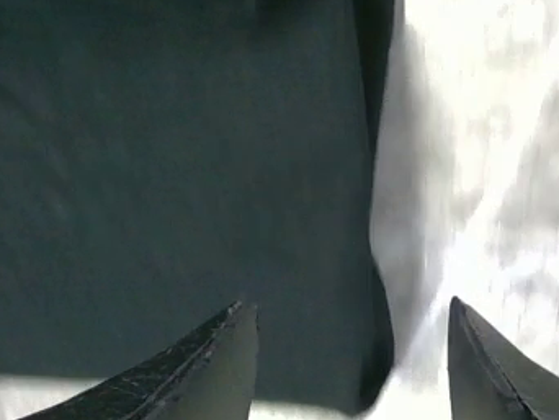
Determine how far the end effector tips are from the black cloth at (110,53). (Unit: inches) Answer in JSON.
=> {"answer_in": 6}
